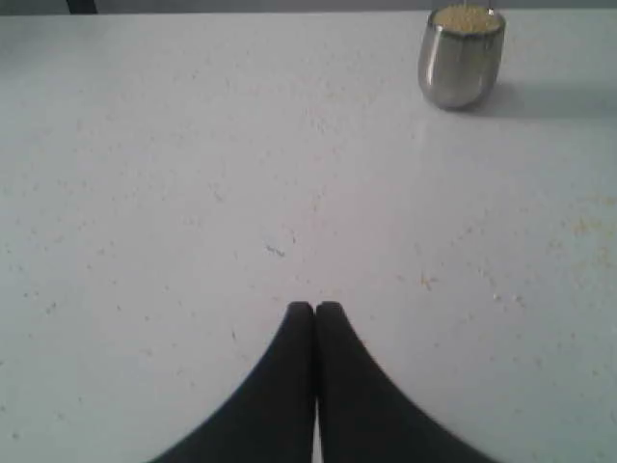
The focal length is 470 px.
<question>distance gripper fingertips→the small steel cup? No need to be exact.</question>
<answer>37 cm</answer>
